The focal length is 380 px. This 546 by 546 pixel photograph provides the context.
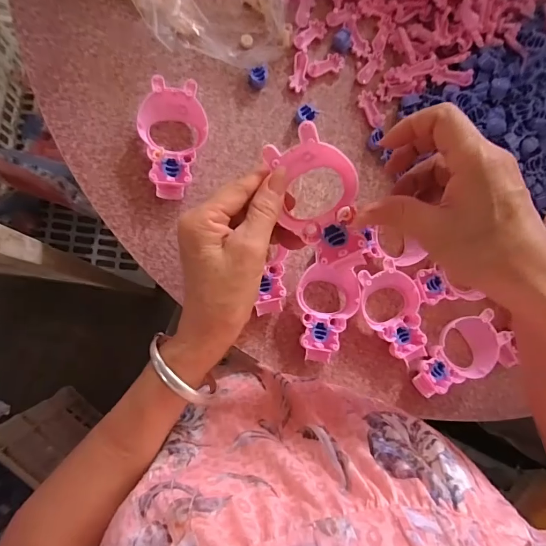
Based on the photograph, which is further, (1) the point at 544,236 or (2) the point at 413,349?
(2) the point at 413,349

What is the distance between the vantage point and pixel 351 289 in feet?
1.193

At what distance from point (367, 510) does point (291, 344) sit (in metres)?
0.178

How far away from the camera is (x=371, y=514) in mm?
195

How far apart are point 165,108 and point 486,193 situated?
27.8 centimetres

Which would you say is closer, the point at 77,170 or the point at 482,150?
the point at 482,150

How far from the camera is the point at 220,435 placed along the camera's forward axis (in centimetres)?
29.6

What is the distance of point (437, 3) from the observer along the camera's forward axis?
1.334 feet

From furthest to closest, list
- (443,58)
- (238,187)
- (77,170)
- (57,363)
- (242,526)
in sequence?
(57,363) > (443,58) > (77,170) > (238,187) > (242,526)

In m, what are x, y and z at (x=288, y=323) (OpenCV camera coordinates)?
(0.015, 0.049, 0.365)

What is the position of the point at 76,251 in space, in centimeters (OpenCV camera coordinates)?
(-53.6, -5.7, 102.6)

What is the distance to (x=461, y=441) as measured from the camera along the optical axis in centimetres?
110.2

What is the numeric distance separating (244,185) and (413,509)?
21.2 cm

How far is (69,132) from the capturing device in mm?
345

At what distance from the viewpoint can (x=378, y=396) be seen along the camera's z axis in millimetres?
376

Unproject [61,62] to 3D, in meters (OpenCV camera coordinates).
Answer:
(-0.193, -0.191, 0.348)

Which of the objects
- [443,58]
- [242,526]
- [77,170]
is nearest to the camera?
[242,526]

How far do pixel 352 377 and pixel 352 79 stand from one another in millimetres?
307

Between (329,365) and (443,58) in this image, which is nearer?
(329,365)

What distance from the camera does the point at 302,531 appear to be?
191 mm

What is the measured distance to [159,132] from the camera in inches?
14.15

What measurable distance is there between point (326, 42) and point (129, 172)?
24.3 centimetres

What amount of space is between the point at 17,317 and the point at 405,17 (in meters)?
1.147
